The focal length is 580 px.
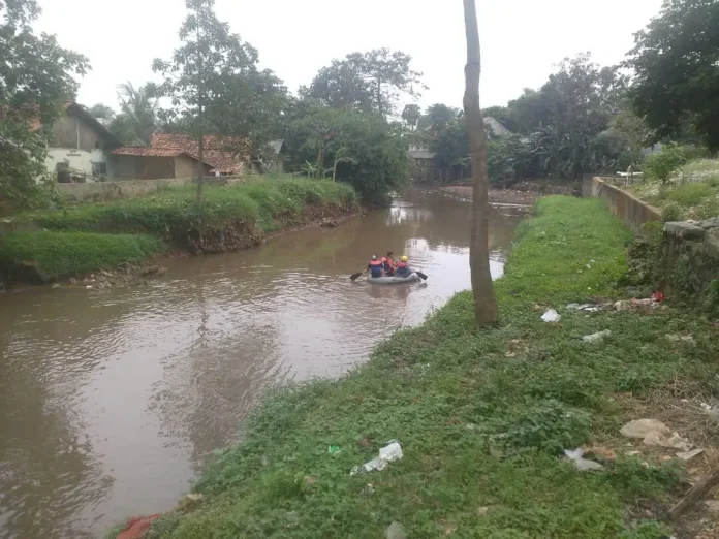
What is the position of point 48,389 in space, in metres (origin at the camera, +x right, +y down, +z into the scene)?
(-4.82, 1.86, 8.98)

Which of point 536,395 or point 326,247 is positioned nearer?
point 536,395

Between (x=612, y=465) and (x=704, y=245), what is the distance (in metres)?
5.44

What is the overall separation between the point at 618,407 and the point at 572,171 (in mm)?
43826

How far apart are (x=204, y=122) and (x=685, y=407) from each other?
60.2 feet

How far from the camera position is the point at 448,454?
470 centimetres

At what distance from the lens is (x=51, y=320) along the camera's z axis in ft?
42.7

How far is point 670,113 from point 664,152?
12440 mm

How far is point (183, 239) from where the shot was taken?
21172mm

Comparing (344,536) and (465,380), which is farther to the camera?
(465,380)

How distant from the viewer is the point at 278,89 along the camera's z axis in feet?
145

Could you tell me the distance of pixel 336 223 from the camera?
104ft

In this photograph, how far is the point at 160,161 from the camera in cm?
2973

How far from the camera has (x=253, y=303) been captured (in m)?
14.9

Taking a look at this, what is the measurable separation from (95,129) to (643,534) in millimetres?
30043

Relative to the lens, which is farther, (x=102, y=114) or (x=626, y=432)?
(x=102, y=114)

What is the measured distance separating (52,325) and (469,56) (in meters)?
10.2

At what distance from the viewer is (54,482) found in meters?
6.38

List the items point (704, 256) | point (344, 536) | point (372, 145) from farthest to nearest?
point (372, 145), point (704, 256), point (344, 536)

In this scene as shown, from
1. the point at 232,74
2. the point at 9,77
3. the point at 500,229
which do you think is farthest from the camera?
the point at 500,229

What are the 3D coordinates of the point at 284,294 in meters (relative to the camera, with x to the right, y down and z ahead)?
(-2.04, 0.69, 15.78)

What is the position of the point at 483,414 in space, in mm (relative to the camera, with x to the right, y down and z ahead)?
(1169, 1363, 5453)

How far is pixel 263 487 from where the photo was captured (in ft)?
15.0
